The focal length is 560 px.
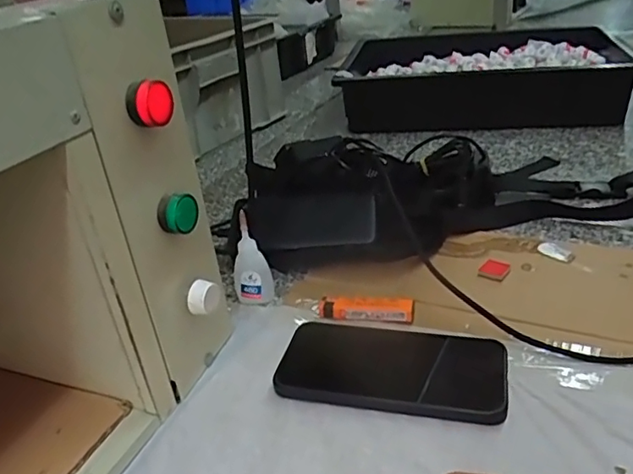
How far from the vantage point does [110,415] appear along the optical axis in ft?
1.330

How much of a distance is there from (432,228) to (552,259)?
0.119 meters

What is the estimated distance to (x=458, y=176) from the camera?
0.618 m

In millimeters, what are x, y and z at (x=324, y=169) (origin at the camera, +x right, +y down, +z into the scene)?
(9, -73, 607)

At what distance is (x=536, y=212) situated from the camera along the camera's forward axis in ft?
2.010

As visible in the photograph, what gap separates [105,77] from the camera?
32.9 cm

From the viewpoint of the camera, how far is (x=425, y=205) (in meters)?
0.590

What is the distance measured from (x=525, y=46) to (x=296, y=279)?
73.1cm

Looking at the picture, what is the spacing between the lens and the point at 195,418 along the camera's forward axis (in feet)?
1.335

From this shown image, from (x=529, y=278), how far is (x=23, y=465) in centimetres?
42.8

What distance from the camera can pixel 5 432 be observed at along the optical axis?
40.0 centimetres

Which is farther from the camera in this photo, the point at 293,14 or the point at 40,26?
the point at 293,14

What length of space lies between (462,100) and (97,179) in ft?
2.120

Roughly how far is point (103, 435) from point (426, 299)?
0.282 meters

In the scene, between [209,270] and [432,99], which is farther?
[432,99]

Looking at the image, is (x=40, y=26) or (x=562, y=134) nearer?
(x=40, y=26)

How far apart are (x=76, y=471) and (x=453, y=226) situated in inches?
16.09

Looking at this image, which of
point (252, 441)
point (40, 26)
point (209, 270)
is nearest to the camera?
point (40, 26)

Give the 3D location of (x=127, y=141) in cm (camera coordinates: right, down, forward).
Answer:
(-11.7, -5.9, 35.2)

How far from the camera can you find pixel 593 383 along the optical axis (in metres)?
0.391

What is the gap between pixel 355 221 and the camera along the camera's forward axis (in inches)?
22.55

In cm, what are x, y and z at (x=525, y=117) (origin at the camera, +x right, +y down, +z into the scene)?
(31.7, -18.3, 85.1)

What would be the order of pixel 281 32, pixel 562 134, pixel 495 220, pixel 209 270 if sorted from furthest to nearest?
pixel 281 32
pixel 562 134
pixel 495 220
pixel 209 270
